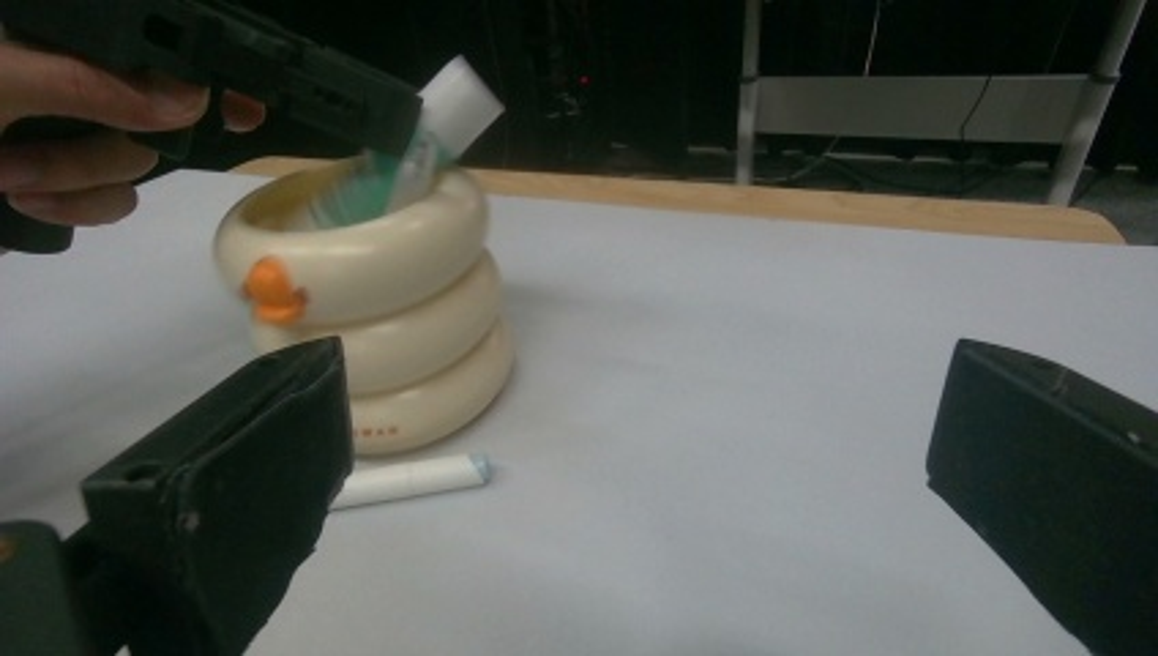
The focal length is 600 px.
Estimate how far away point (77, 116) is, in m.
0.18
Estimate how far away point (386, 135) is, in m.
0.21
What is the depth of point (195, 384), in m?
0.30
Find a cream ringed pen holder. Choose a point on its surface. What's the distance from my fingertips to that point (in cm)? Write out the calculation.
Where the fingertips would meet: pixel (625, 362), depth ~ 11.2 cm
Cream ringed pen holder: pixel (389, 282), depth ~ 20.0 cm
Ahead = object depth - fingertip depth = 20.0 - 11.2 = 8.8 cm
Right of the fingertips ~ -7.3 cm
Down from the fingertips ~ -2.2 cm
Straight-line distance = sqrt(ahead**2 + right**2 + down**2) = sqrt(8.8**2 + (-7.3)**2 + (-2.2)**2) = 11.6 cm
